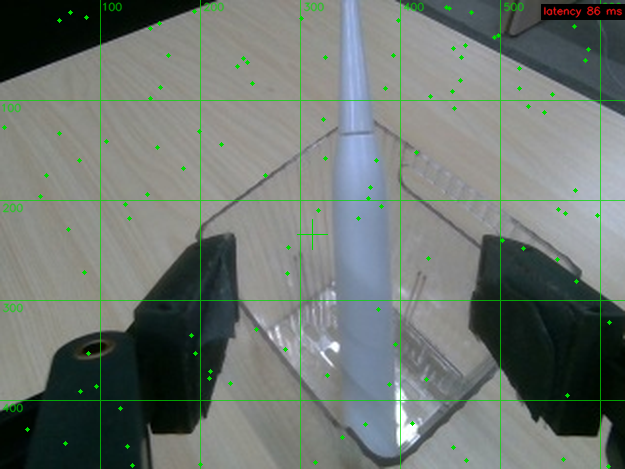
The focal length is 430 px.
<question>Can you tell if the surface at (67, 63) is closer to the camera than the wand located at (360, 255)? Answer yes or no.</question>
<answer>No.</answer>
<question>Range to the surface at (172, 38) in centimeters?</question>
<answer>45.2cm.</answer>
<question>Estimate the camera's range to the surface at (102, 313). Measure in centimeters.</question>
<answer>26.6cm.</answer>
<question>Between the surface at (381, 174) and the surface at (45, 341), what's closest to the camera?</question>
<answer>The surface at (381, 174).</answer>
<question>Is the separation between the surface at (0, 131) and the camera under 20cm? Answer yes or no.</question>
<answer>No.</answer>
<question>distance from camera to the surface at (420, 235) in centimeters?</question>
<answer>19.6cm.</answer>
